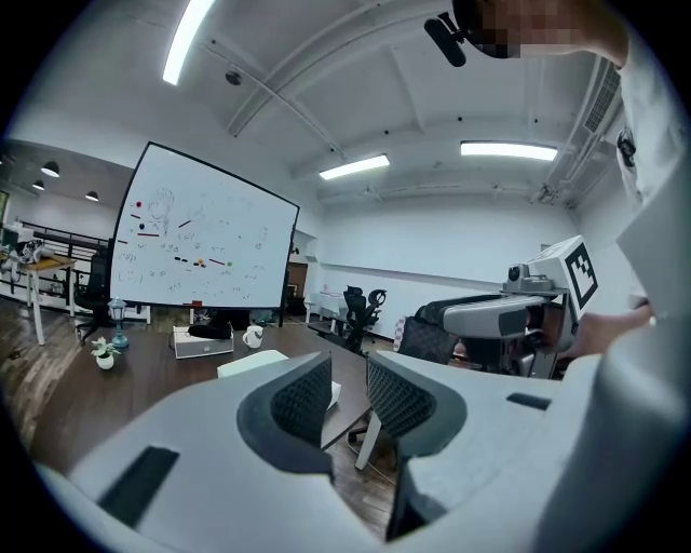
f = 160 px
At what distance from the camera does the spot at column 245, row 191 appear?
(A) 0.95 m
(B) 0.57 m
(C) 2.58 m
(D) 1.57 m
A
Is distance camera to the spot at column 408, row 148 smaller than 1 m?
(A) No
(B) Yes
A
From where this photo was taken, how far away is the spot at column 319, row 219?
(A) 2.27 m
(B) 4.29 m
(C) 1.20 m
B
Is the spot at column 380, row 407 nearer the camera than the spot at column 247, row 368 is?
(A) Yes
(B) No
A
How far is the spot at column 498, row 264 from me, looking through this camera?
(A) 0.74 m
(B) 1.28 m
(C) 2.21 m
C
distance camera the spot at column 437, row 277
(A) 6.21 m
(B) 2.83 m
B
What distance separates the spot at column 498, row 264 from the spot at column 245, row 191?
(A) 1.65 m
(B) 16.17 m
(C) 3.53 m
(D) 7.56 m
C
